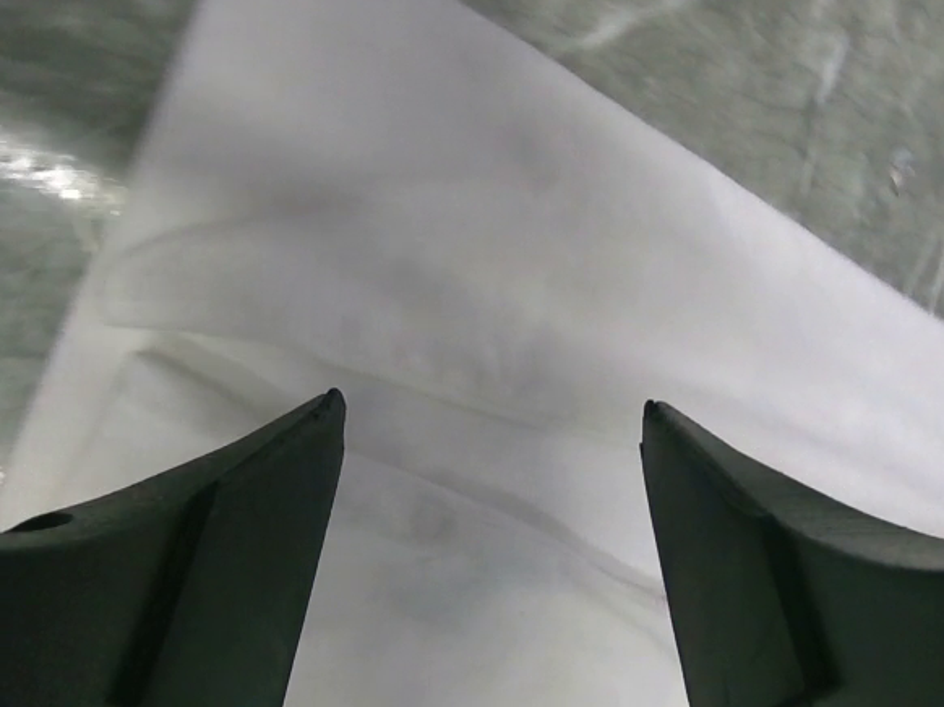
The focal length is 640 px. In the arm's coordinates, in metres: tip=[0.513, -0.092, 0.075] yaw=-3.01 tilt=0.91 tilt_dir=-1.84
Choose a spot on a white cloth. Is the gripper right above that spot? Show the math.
White cloth: at (386, 206)
Spot straight below the gripper: (418, 381)
Error right in the picture ~ -0.010 m
Error up in the picture ~ 0.054 m
Picture right, in the arm's axes = (cos(yaw), sin(yaw)) = (cos(-3.01), sin(-3.01)) = (-0.991, -0.131)
Picture up, in the arm's axes = (-sin(yaw), cos(yaw)) = (0.131, -0.991)
Move = error right * picture right + error up * picture up = -0.010 * (-0.991, -0.131) + 0.054 * (0.131, -0.991) = (0.017, -0.052) m
New position = tip + move = (0.513, -0.092) + (0.017, -0.052) = (0.530, -0.144) m
Distance to move = sqrt(0.017**2 + (-0.052)**2) = 0.055 m
Lined up (within 0.02 m)? 0.055 >= 0.02, so no
